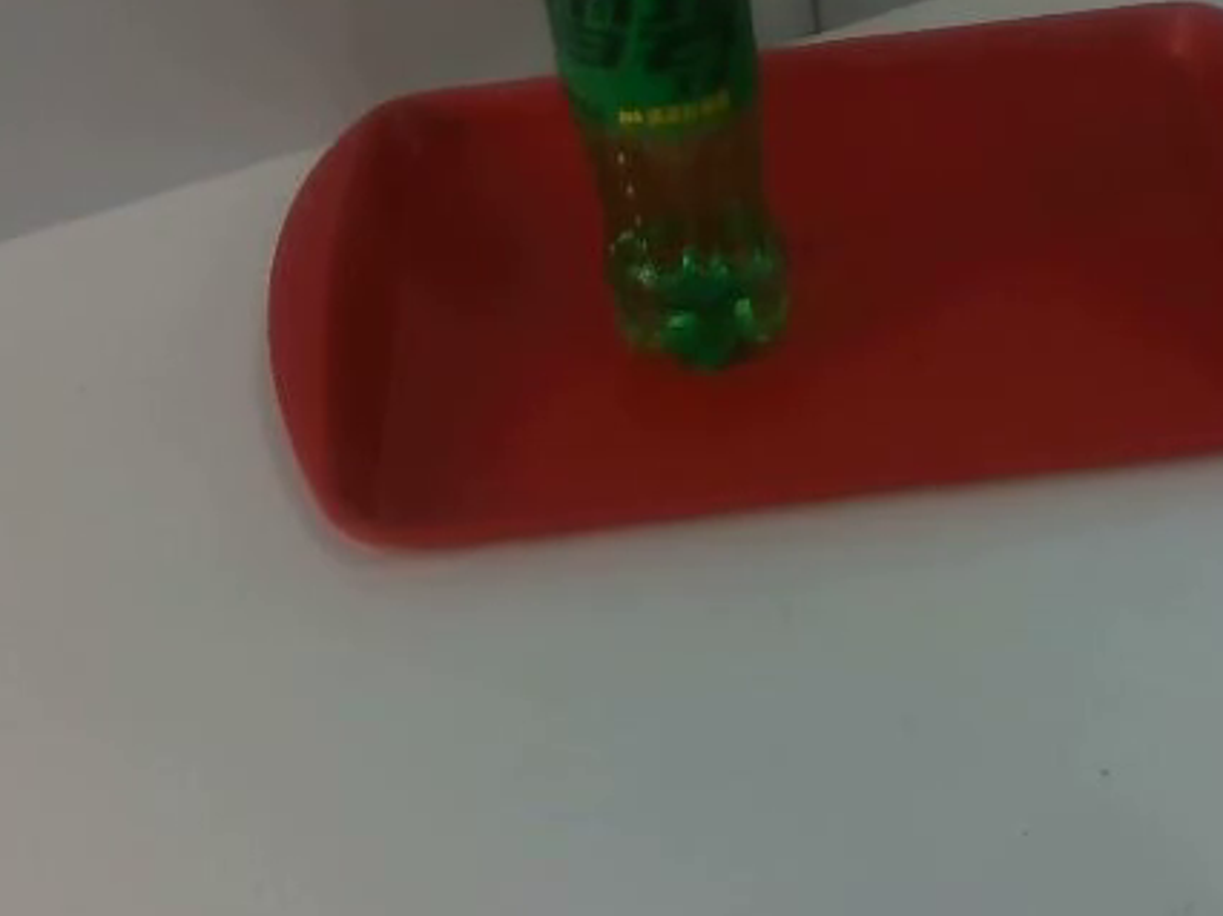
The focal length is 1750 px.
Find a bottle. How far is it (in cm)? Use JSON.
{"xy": [655, 35], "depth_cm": 51.3}
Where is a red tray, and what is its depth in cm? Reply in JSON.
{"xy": [1095, 242], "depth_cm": 64.7}
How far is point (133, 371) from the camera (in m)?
0.639
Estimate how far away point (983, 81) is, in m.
0.708
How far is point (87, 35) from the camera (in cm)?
65.7
